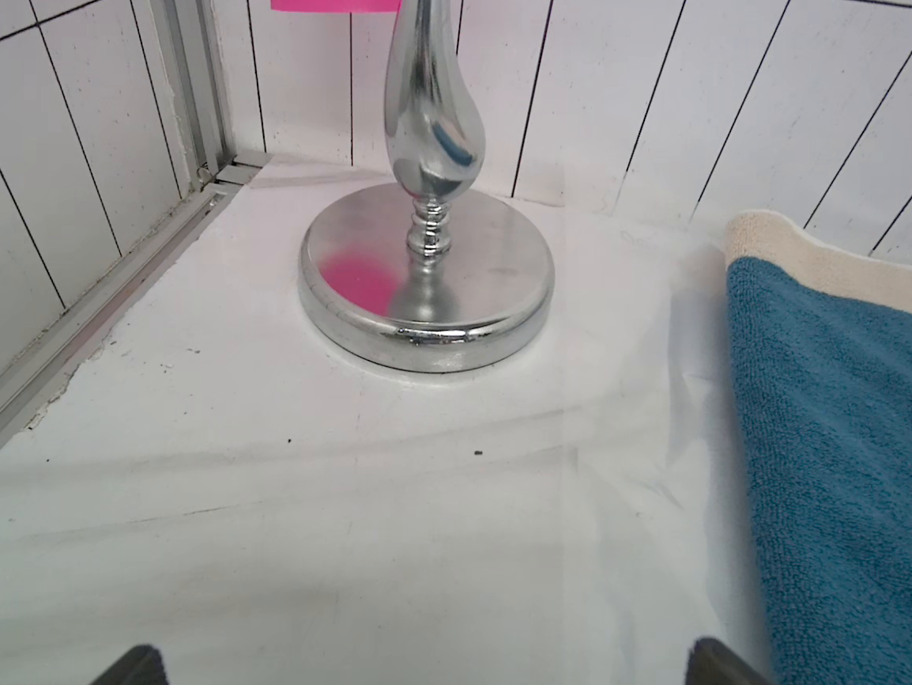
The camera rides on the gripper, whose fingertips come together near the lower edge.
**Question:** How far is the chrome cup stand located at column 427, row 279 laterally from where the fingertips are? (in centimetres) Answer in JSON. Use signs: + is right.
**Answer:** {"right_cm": 1.8}

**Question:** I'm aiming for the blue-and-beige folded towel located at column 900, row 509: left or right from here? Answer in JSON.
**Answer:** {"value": "right"}

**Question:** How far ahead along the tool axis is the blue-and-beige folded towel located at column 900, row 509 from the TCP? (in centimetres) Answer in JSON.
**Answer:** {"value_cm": 9.8}

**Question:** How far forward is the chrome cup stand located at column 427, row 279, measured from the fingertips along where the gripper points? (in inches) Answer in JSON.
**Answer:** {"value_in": 8.2}

